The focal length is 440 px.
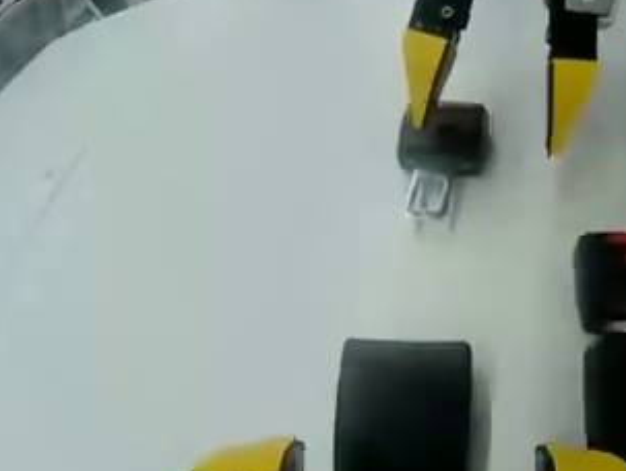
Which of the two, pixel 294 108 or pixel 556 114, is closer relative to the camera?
pixel 556 114

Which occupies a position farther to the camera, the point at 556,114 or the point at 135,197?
the point at 135,197

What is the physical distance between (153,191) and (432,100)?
8.33 inches

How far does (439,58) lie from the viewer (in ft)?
0.617

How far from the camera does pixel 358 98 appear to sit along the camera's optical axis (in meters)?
0.315

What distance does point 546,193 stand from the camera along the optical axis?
0.219m

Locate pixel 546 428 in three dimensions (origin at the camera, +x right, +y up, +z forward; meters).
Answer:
(0.092, -0.082, 0.149)

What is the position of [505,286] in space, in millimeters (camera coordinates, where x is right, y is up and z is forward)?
(91, -25, 194)

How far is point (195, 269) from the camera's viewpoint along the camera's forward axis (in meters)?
0.254

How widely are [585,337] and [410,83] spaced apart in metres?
0.148

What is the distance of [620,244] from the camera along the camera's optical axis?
0.153 metres

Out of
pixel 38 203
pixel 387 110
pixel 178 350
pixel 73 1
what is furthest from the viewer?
pixel 73 1

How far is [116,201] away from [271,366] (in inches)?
7.76

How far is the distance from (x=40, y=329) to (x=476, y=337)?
0.925ft

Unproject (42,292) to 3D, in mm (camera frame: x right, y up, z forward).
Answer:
(-208, -42, 284)

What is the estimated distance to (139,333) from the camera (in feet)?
0.776

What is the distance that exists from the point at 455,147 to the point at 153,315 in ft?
0.647

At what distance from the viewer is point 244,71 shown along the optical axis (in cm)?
38.8

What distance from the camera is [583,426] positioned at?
0.144 m

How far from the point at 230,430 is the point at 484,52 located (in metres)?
0.328

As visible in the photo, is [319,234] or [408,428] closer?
[408,428]

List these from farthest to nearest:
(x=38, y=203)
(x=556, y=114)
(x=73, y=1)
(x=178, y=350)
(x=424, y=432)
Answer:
(x=73, y=1) → (x=38, y=203) → (x=178, y=350) → (x=556, y=114) → (x=424, y=432)

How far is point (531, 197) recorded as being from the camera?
22.0 cm
